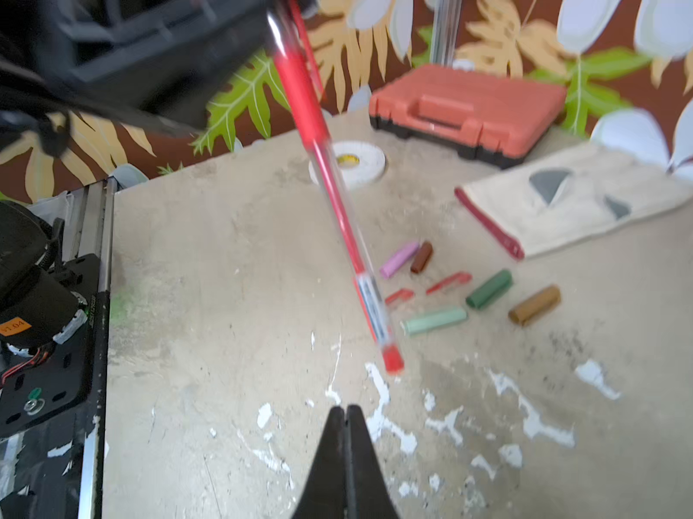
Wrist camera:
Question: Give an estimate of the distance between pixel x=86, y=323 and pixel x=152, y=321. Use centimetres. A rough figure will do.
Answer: approx. 7 centimetres

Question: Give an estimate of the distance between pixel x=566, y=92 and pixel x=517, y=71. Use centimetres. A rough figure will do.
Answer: approx. 13 centimetres

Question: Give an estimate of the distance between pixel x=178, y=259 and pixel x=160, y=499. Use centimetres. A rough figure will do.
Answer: approx. 24 centimetres

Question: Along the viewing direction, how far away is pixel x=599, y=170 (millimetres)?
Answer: approx. 390 millimetres

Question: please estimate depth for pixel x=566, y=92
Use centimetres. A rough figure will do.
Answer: approx. 46 centimetres

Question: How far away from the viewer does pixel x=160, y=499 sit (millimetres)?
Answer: approx. 211 millimetres

